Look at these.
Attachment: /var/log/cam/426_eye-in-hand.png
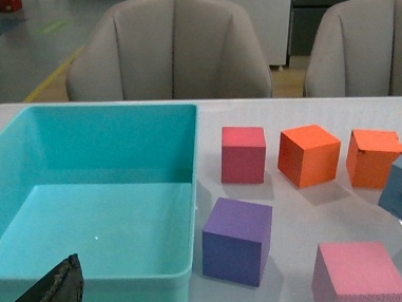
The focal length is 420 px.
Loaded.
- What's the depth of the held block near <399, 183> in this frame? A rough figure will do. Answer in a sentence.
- I'd estimate 0.42 metres.
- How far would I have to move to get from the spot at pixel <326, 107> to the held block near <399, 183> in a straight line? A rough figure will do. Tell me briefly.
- About 0.43 metres.
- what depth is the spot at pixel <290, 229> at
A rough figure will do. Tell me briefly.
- Estimated at 0.50 metres.
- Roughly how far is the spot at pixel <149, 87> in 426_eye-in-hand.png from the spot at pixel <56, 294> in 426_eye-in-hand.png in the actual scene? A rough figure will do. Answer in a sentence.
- That's roughly 1.00 metres.
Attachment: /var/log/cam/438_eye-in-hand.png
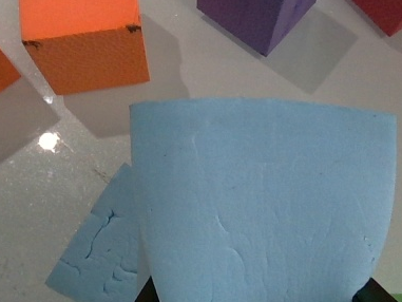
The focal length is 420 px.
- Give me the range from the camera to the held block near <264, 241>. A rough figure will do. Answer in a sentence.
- It's 0.08 metres away.
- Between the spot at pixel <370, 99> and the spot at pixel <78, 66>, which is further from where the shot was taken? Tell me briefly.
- Probably the spot at pixel <370, 99>.
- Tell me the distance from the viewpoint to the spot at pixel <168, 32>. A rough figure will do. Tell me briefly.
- Close to 0.28 metres.
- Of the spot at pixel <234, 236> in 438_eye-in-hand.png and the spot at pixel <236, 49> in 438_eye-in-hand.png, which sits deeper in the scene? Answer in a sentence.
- My answer is the spot at pixel <236, 49> in 438_eye-in-hand.png.
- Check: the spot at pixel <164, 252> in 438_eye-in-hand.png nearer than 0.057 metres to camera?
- No
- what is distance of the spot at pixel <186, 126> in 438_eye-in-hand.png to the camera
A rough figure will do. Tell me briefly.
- Maybe 0.08 metres.
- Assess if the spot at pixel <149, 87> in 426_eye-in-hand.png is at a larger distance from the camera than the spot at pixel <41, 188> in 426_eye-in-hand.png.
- Yes
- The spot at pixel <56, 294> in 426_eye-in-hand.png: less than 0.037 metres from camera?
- No
